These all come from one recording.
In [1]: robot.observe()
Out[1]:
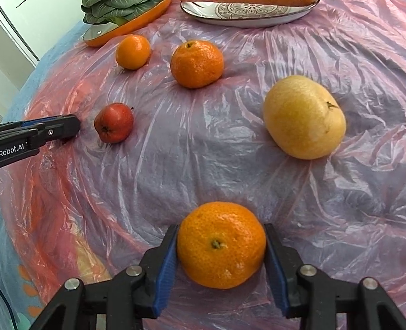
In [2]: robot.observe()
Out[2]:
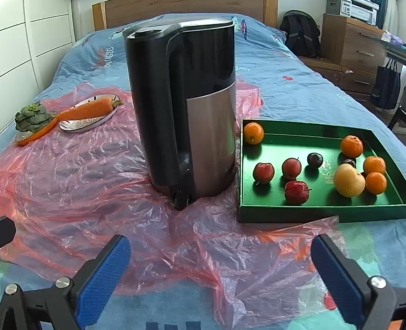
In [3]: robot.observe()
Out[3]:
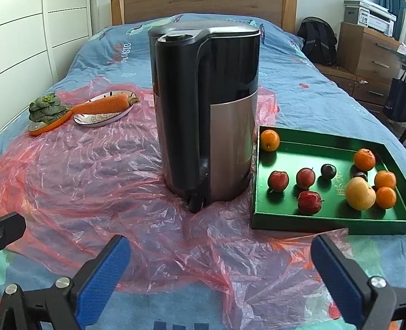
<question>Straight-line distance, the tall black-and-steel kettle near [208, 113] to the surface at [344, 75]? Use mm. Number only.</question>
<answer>1657</answer>
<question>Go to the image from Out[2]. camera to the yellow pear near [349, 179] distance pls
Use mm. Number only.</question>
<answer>258</answer>
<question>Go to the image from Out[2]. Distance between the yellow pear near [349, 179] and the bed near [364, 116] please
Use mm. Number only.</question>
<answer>371</answer>
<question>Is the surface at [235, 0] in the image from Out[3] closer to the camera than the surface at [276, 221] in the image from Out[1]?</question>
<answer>Nope.</answer>
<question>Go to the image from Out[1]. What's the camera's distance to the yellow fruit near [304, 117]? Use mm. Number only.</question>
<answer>101</answer>
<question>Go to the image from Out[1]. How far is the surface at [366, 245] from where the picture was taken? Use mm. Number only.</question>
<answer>88</answer>
